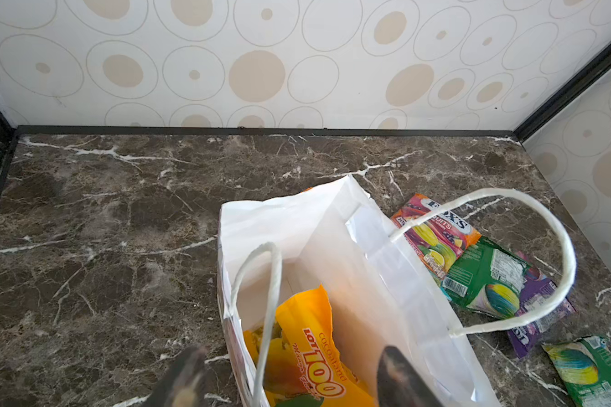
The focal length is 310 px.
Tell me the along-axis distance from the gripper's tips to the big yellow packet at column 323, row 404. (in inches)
4.7 in
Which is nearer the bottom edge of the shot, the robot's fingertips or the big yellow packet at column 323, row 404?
the big yellow packet at column 323, row 404
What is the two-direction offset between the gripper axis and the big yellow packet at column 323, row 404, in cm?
3.4 cm right; 22.8 cm down
